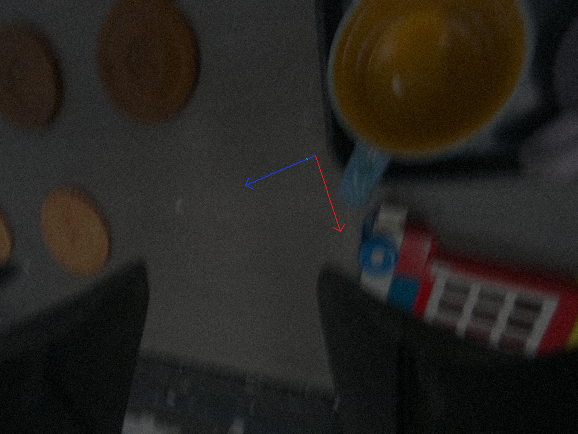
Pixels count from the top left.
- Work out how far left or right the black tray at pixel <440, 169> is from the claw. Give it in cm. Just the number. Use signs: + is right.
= +14.6
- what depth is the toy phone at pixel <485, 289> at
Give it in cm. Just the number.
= 26.2
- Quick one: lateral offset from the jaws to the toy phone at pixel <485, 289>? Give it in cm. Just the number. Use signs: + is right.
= +16.9
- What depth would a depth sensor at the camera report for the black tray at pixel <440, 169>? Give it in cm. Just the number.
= 27.7
